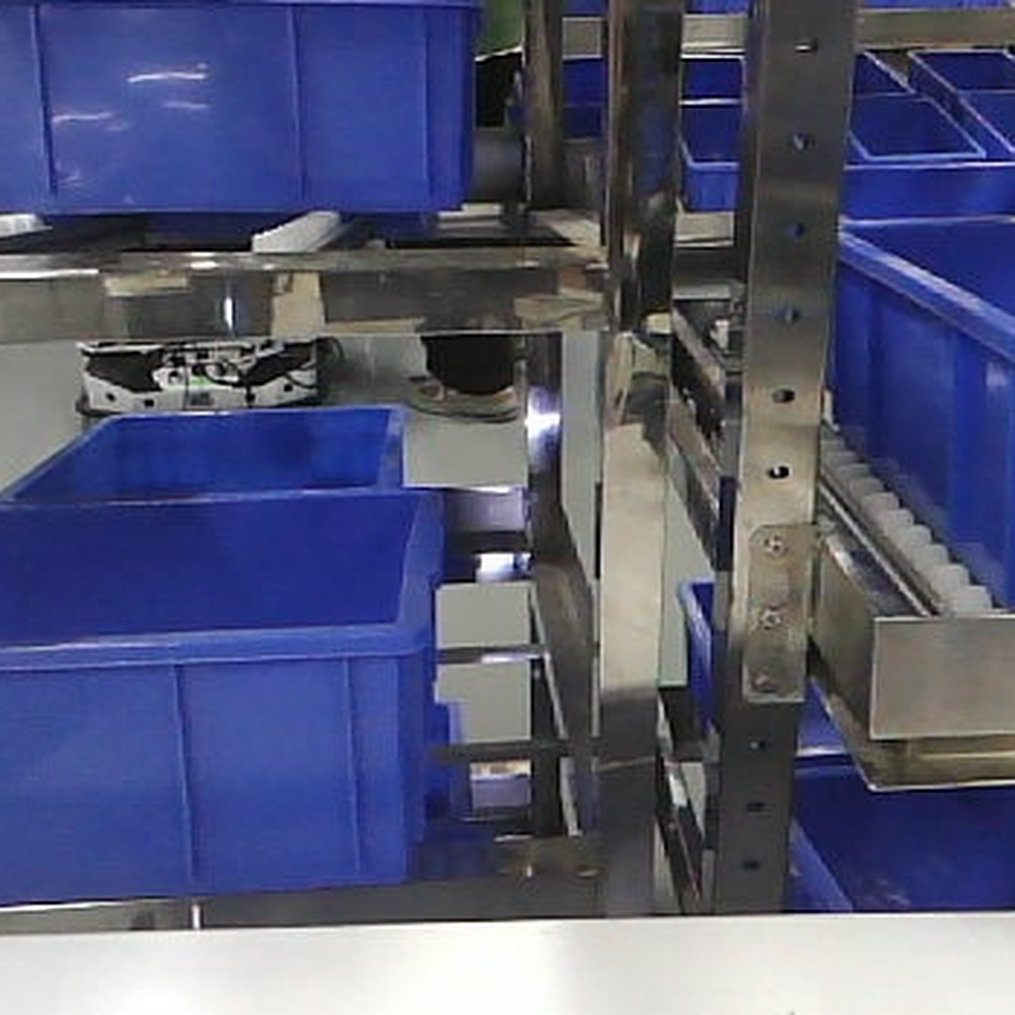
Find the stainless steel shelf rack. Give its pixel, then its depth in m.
(926, 688), 0.760 m
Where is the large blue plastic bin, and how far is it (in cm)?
(76, 697), 85.0 cm
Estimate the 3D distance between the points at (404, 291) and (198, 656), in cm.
25.2
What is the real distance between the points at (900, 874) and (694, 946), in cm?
67.6
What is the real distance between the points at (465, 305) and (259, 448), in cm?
86.4
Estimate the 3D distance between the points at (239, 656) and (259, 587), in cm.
33.7
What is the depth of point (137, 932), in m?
0.783
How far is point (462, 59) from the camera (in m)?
1.141
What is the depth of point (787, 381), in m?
0.822
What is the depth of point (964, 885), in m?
1.449
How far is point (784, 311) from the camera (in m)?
0.804
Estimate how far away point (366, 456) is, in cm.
159.1
